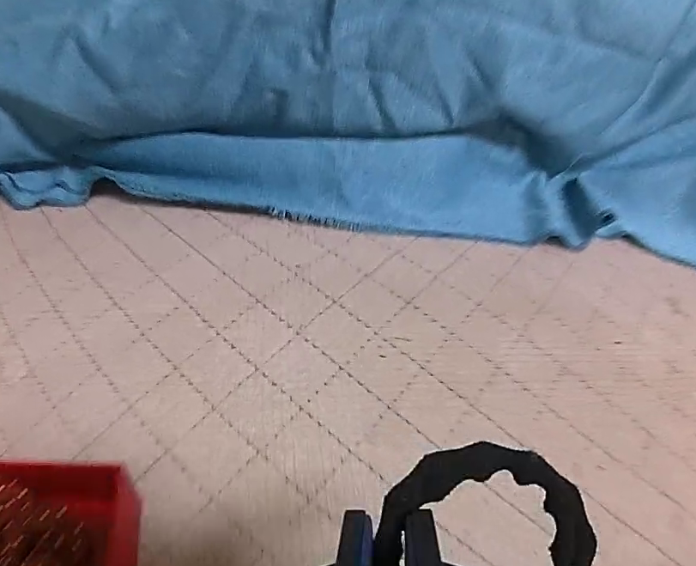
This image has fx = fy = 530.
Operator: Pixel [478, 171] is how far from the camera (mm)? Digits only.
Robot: 429
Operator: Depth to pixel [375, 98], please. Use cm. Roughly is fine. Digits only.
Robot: 39
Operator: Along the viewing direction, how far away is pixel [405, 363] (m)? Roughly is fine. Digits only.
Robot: 0.29
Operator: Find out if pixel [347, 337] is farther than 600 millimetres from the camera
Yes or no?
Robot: no
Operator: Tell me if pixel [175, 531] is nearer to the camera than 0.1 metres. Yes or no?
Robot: no
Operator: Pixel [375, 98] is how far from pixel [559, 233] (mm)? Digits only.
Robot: 180
